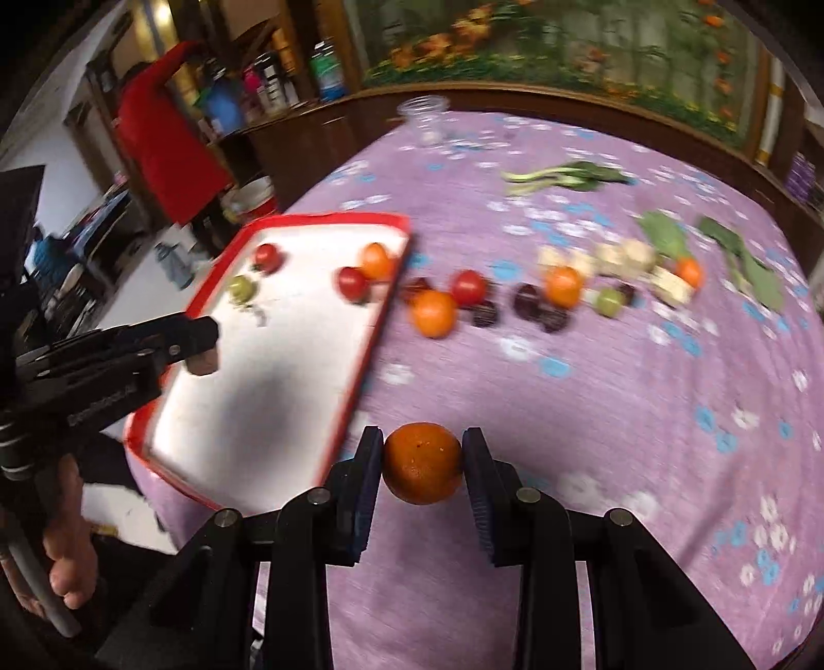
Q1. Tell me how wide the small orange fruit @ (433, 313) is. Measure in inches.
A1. 1.4 inches.

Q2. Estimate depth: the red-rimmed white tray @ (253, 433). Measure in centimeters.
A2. 21.5 centimeters.

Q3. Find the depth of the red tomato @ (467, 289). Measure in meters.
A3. 0.241 meters.

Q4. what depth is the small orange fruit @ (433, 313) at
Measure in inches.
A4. 9.0 inches.

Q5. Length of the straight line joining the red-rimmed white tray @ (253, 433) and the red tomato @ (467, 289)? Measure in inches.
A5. 8.0 inches.

